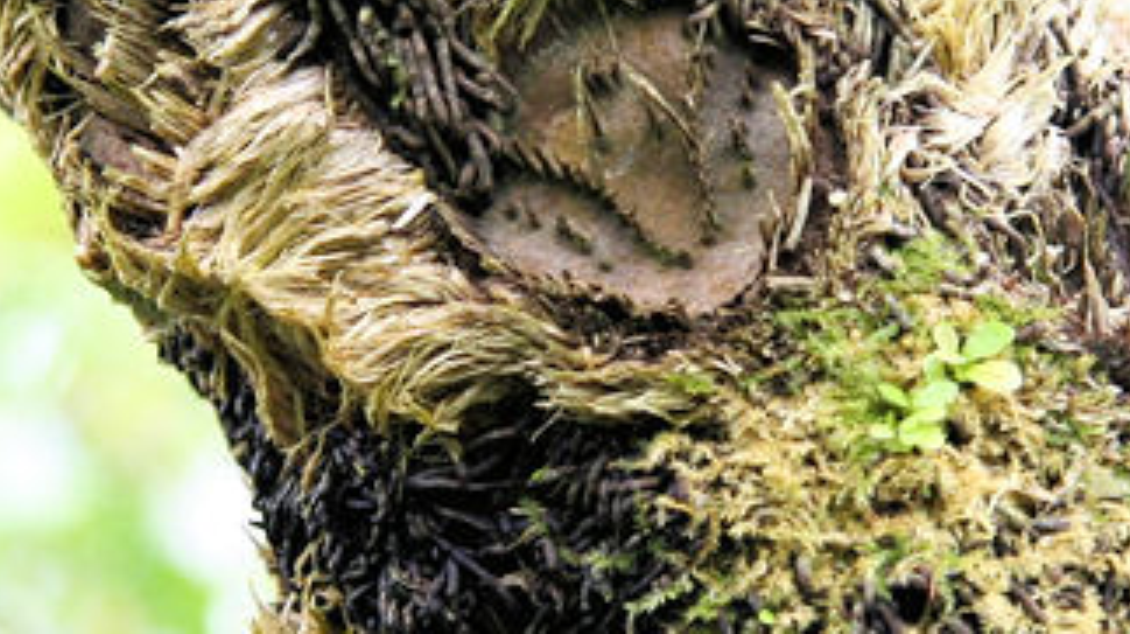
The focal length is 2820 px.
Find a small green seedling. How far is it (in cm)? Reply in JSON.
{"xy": [946, 383], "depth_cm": 42.2}
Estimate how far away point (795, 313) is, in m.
0.42
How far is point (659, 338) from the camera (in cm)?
42.4
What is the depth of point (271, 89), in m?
0.44
